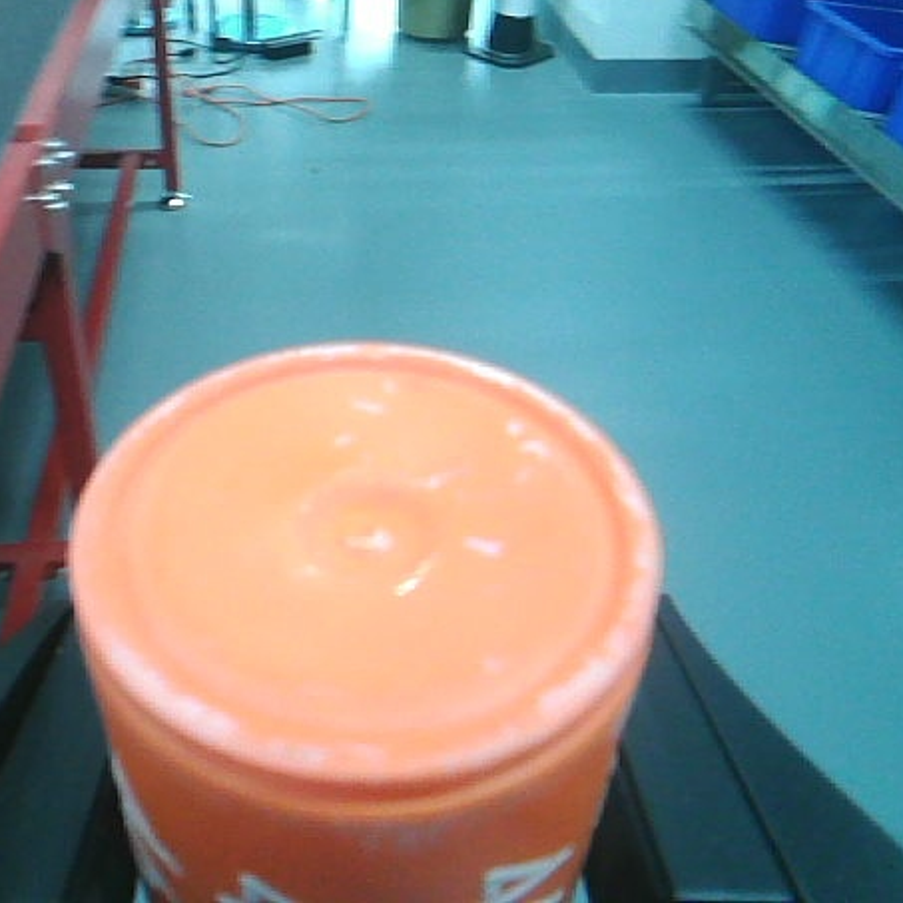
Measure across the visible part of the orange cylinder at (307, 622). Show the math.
Actual size ~ 4.8 cm
Opposite edges: (76, 622), (654, 622)
Size in the image = 654 - 76 = 578 px
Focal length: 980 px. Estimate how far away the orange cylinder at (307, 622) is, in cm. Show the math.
Depth = focal length * actual size / size in the image = 980 * 4.8 / 578 = 8.1 cm
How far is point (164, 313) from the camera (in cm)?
200.6
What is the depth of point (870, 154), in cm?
199.9
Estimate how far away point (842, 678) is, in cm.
136.3
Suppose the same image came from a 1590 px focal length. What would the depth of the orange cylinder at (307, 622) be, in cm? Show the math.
Depth = focal length * actual size / size in the image = 1590 * 4.8 / 578 = 13.2 cm
